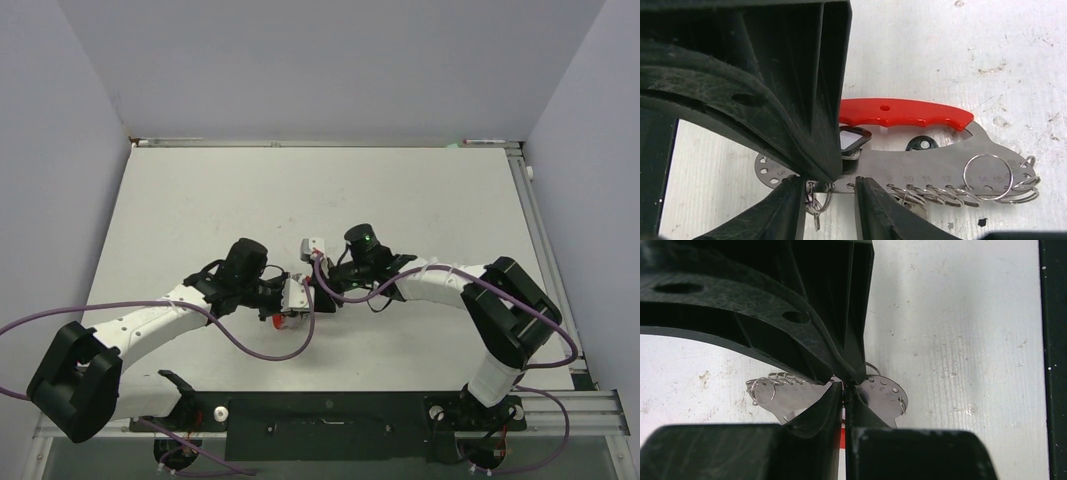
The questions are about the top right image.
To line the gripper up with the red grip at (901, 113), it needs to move 4.5 cm to the right.
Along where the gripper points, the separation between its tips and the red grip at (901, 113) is 6.6 cm.
